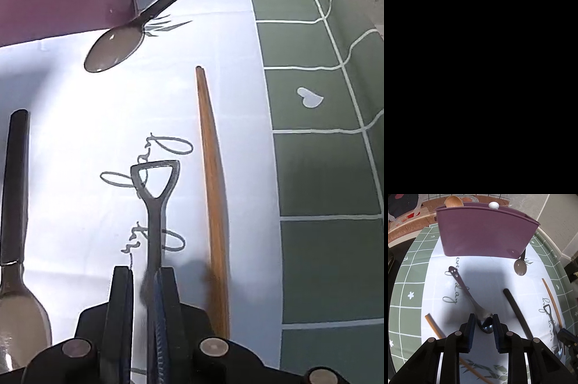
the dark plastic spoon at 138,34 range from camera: 9 inches
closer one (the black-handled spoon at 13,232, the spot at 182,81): the black-handled spoon at 13,232
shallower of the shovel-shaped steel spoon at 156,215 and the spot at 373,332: the spot at 373,332
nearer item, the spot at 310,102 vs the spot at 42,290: the spot at 42,290
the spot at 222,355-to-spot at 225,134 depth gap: 4 inches
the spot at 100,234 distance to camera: 6 inches
